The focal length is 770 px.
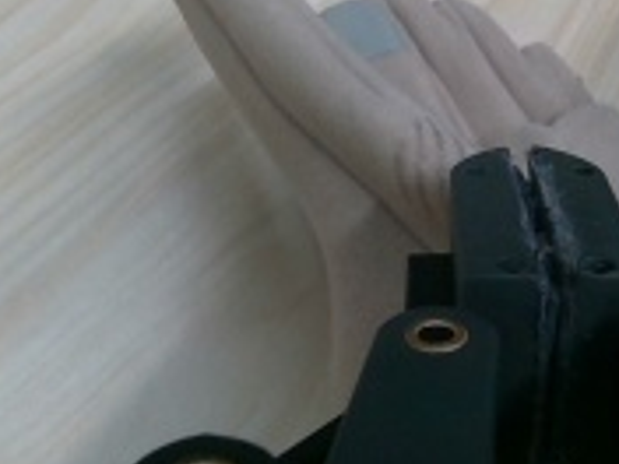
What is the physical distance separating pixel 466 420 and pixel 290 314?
5.17 inches

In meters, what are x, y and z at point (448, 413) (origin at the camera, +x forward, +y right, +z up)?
(0.062, 0.011, -0.015)

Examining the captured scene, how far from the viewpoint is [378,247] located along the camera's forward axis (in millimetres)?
155

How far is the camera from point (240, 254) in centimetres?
19.8

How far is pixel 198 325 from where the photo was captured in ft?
0.618

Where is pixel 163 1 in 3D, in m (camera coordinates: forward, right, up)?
(0.238, -0.043, 0.070)

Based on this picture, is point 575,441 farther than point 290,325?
No

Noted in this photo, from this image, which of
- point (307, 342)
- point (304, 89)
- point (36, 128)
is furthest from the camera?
point (36, 128)

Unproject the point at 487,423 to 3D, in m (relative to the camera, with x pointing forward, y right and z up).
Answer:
(0.060, 0.014, -0.015)

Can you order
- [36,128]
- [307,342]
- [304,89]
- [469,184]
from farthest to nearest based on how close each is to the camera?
[36,128] > [307,342] > [304,89] > [469,184]

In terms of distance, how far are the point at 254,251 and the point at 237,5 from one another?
0.063 metres

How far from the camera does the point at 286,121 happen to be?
16.5 cm

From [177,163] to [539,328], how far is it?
0.146 m

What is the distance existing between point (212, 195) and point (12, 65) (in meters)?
0.067

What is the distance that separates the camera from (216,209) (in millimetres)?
204

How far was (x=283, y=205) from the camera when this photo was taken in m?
0.206

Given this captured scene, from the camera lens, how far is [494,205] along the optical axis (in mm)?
94

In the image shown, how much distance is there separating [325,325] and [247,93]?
59mm

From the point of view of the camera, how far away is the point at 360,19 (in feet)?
0.642

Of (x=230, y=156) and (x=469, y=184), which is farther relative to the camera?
(x=230, y=156)

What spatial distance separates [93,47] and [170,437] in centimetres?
11.3

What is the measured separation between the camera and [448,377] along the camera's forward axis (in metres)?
0.066

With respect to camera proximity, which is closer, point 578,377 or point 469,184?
point 578,377
